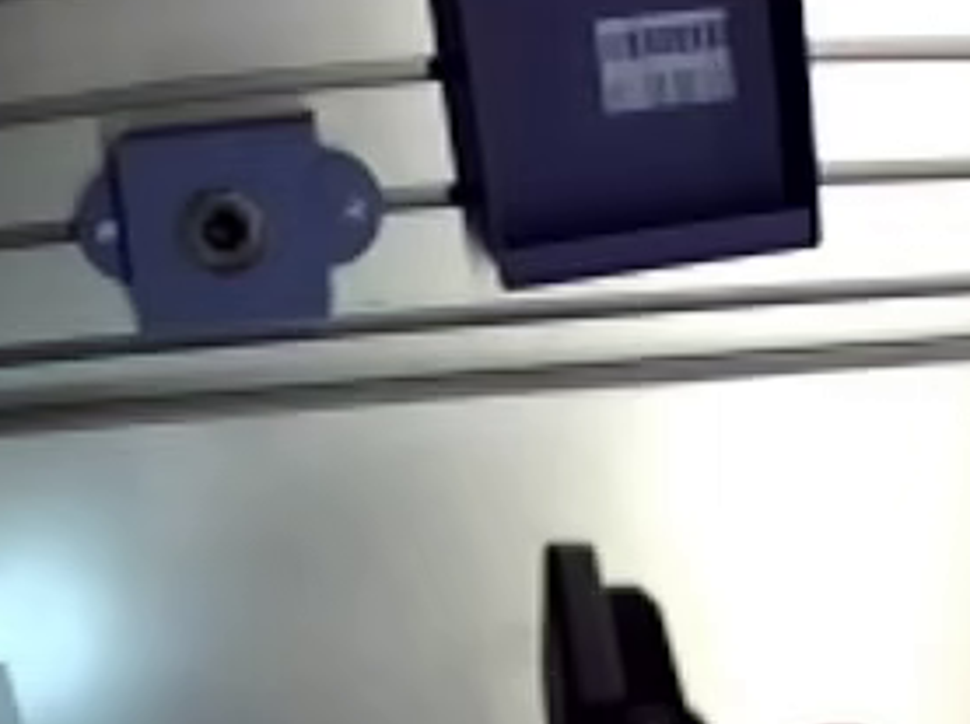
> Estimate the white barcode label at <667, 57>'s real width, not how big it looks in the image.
0.035 m or so.
